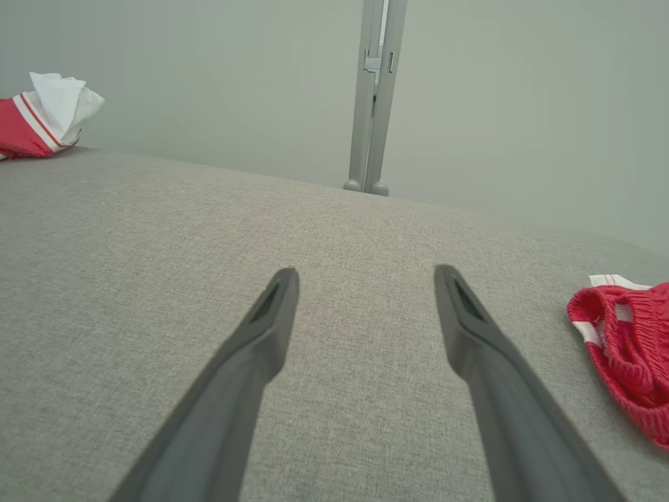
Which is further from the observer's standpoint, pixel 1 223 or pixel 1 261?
pixel 1 223

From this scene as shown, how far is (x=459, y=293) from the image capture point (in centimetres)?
9.3

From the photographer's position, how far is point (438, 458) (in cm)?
16.8

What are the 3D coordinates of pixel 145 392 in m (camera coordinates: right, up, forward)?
(-0.100, -0.076, 0.187)

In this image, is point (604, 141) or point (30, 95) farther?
point (604, 141)

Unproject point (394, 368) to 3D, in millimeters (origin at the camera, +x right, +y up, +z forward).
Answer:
(37, -71, 207)

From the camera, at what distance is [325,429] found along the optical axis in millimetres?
177

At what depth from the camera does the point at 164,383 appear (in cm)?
19.2

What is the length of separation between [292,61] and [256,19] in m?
0.092

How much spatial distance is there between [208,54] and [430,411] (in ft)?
2.376

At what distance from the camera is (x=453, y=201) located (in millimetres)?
715

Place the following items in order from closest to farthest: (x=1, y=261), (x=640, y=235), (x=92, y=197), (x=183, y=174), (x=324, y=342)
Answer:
(x=324, y=342)
(x=1, y=261)
(x=92, y=197)
(x=183, y=174)
(x=640, y=235)

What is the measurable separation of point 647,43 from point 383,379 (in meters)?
0.720

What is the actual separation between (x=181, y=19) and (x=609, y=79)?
775 millimetres

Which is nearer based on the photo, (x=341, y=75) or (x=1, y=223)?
(x=1, y=223)

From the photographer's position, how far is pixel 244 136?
0.725m

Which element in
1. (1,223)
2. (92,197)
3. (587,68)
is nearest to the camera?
(1,223)

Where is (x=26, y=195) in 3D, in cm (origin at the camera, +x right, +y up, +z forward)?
(-30.3, 5.5, 34.5)

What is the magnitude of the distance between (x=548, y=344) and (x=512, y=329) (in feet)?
0.083

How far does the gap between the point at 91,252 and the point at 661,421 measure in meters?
0.394

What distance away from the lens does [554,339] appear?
0.237 metres

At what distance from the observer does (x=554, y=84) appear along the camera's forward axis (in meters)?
0.577

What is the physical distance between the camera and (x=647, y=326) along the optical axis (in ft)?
0.699
